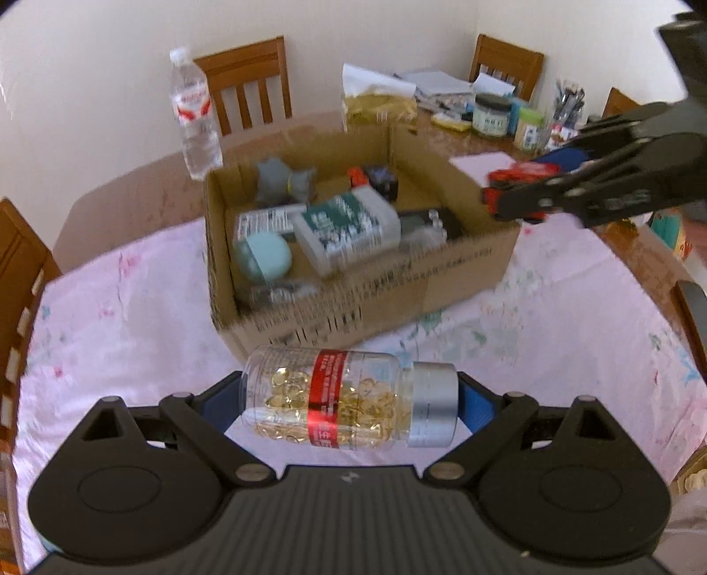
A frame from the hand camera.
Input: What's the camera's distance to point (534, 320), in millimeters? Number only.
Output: 280
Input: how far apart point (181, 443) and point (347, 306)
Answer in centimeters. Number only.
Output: 16.6
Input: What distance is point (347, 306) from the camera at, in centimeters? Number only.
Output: 22.9
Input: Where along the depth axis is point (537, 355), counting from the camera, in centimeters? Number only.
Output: 25.7
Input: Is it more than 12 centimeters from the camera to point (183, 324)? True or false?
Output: True.
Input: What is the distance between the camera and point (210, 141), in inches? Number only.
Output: 17.4
